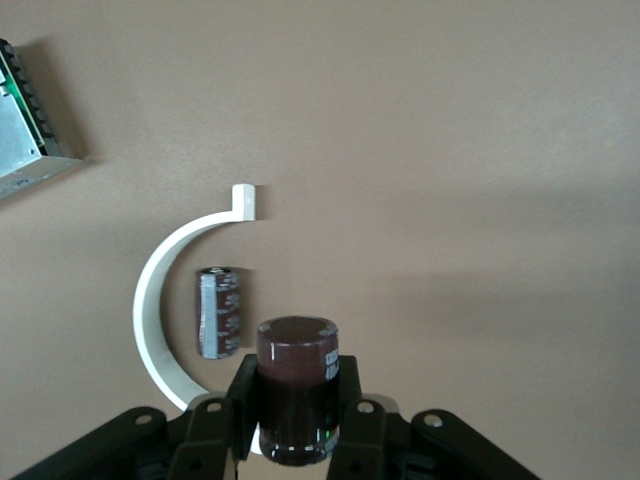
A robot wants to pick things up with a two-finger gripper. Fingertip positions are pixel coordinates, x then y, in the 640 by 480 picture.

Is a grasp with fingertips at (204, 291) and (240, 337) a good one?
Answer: No

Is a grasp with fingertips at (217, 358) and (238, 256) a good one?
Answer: Yes

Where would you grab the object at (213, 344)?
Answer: [[192, 306], [254, 309]]

